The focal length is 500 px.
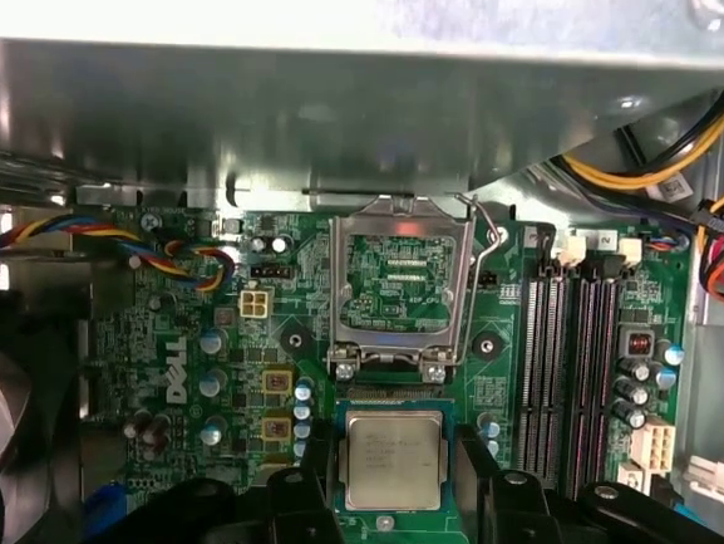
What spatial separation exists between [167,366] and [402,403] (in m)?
0.096

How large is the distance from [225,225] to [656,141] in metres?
0.175

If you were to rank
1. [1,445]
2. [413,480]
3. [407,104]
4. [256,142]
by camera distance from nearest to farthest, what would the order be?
[407,104] < [256,142] < [1,445] < [413,480]

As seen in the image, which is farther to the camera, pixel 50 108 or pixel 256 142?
pixel 256 142

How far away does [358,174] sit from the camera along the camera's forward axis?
0.144 metres

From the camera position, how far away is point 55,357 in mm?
135

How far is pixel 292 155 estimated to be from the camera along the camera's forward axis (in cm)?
11.4

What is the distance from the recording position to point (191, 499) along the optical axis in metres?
0.100

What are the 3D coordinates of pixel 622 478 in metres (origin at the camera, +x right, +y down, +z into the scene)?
(0.105, 0.082, 0.193)

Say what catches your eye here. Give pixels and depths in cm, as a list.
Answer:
- cpu [393,459]: 15.4 cm
- grey metal box [351,87]: 6.1 cm

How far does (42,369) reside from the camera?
133 mm

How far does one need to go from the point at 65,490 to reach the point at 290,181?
11.5 cm

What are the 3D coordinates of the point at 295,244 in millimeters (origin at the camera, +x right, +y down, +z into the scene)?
(-25, -10, 191)

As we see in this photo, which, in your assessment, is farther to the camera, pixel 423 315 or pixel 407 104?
pixel 423 315

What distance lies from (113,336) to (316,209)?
9.3 cm

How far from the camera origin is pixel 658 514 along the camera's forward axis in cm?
9.3

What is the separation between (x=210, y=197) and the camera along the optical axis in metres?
0.196

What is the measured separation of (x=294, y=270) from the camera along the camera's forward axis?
0.629ft
